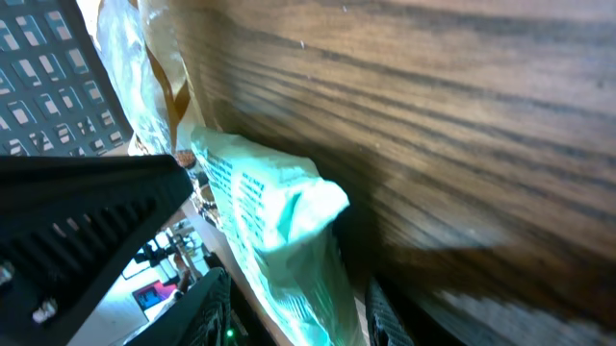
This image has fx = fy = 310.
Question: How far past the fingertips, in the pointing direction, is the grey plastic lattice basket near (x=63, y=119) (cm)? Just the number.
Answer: 27.8

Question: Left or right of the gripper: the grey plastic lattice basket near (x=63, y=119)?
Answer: left

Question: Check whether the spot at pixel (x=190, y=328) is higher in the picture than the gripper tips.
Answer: no

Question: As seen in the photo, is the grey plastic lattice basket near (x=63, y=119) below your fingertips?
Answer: no

